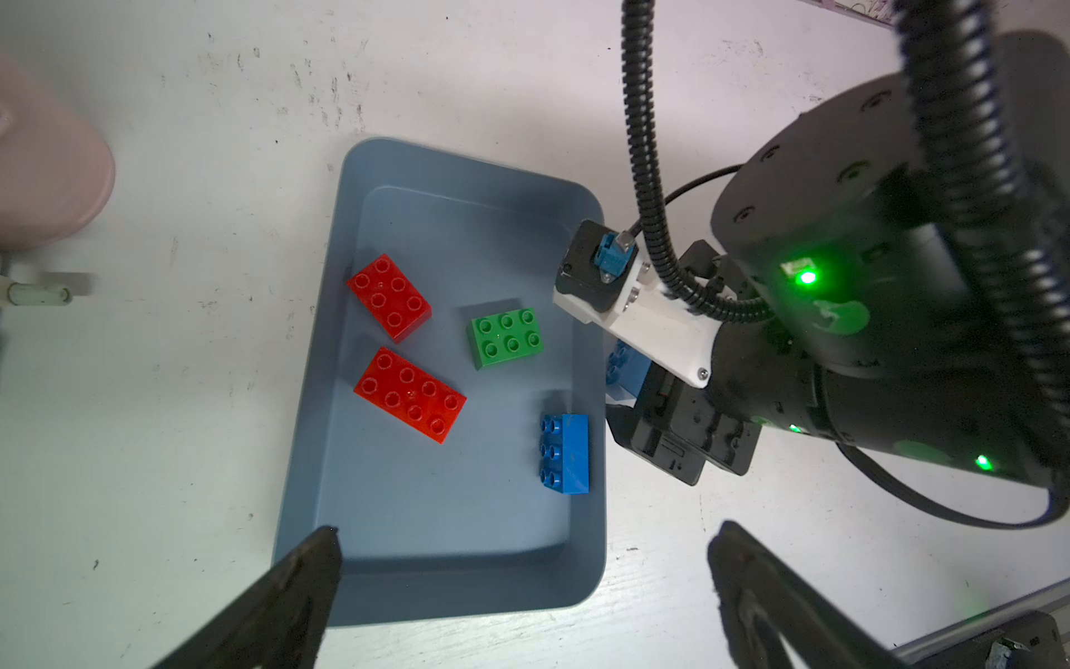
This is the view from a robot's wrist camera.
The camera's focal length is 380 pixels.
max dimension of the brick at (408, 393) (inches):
2.5
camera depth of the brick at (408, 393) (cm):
23.9
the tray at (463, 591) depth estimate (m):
0.227
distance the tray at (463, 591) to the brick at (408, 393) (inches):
4.6
